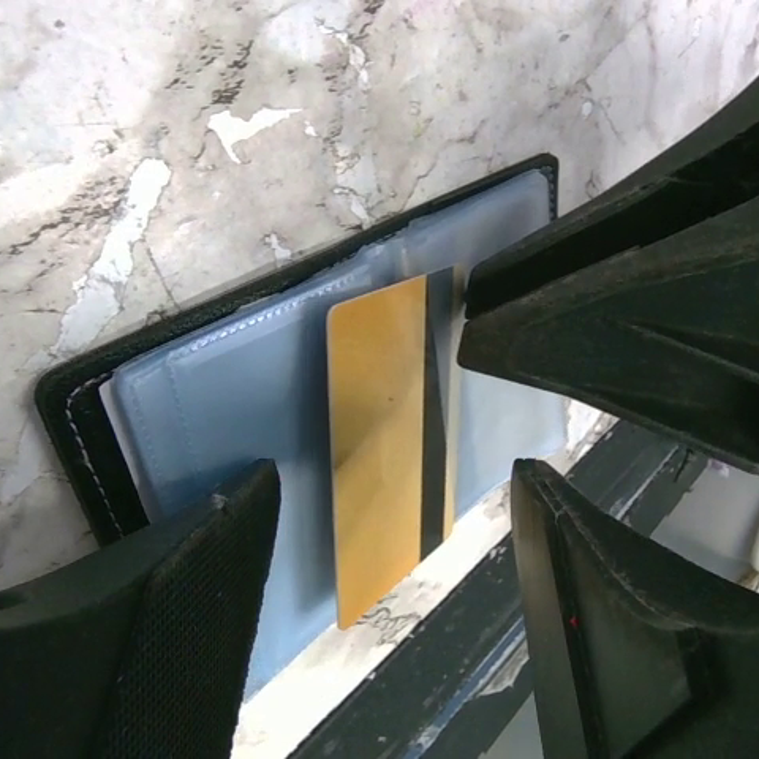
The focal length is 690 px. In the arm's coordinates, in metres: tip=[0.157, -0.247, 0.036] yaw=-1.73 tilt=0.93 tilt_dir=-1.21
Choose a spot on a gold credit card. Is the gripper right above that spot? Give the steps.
Gold credit card: at (389, 364)
Going straight down, the gripper lands at: (343, 448)
Offset right in the image ≈ 0.017 m
Offset up in the image ≈ 0.015 m
Image right, in the arm's axes = (cos(yaw), sin(yaw)) = (cos(-1.73), sin(-1.73)) = (-0.159, -0.987)
Image up, in the arm's axes = (-sin(yaw), cos(yaw)) = (0.987, -0.159)
Move = offset right × image right + offset up × image up = 0.017 × (-0.159, -0.987) + 0.015 × (0.987, -0.159) = (0.012, -0.019) m
New position = tip + move = (0.157, -0.247) + (0.012, -0.019) = (0.169, -0.266) m
Distance to move = √(0.012² + (-0.019)²) = 0.022 m
Lined up (within 0.02 m)? 0.022 ≥ 0.02, so no
